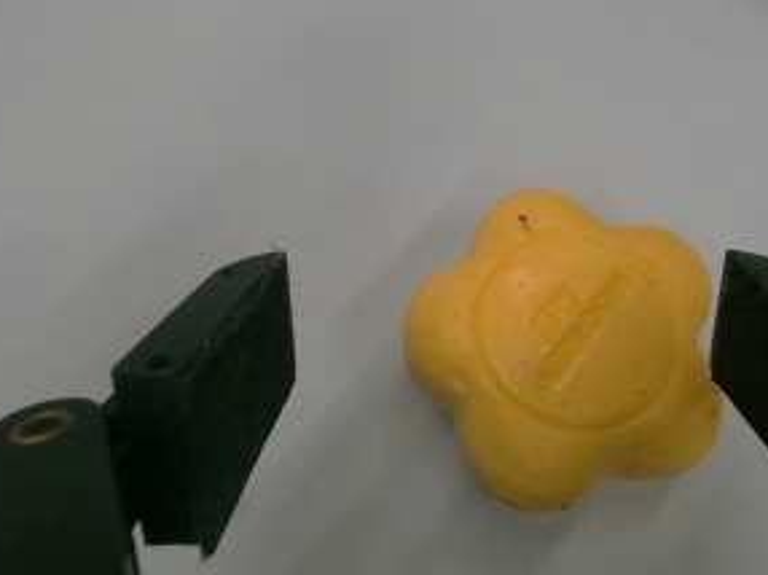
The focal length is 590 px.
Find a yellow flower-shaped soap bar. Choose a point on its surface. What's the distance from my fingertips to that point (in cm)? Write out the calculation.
Where the fingertips would meet: pixel (493, 291), depth ≈ 11.4 cm
Yellow flower-shaped soap bar: pixel (551, 326), depth ≈ 10.9 cm
Ahead = object depth − fingertip depth = 10.9 − 11.4 = -0.5 cm
Right of the fingertips ≈ 1.1 cm
Down from the fingertips ≈ 0.6 cm
Distance = √(ahead² + right² + down²) = √((-0.5)² + 1.1² + 0.6²) = 1.3 cm
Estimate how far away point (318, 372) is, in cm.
14.2
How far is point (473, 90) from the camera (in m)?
0.173
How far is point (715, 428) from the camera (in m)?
0.109
